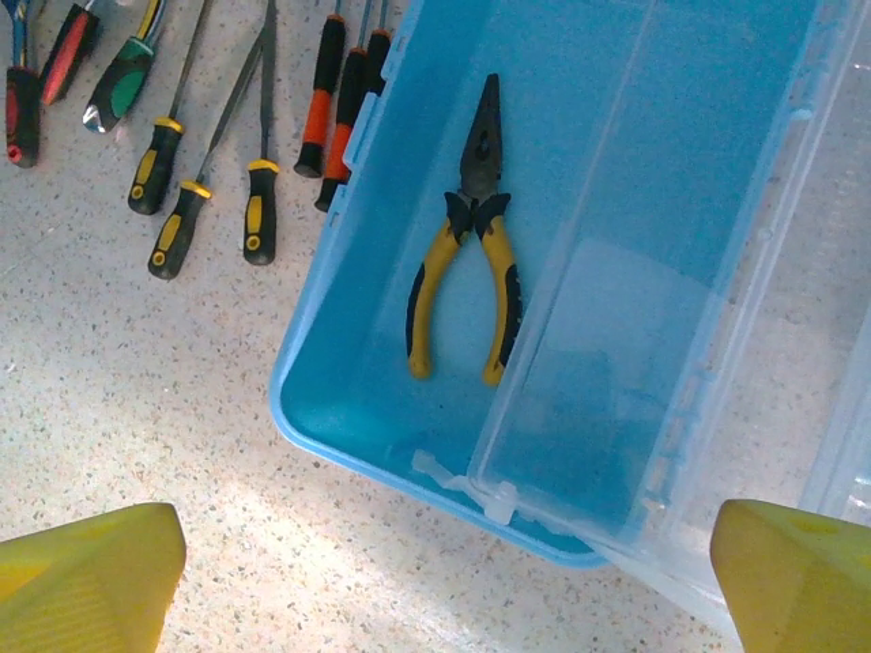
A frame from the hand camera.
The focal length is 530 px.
The screwdrivers at (259,211) lie to the gripper's left.
The fingertips would come level with the box at (340,408) after a forward move of 6 inches.
Along its own axes, the gripper should go toward the pliers at (479,172) by 1 inch to the right and 1 inch up.
In the photo, the box at (340,408) is found to the left of the gripper.
Along the tool axis, the pliers at (479,172) sit beyond the tool tip by 8 inches.
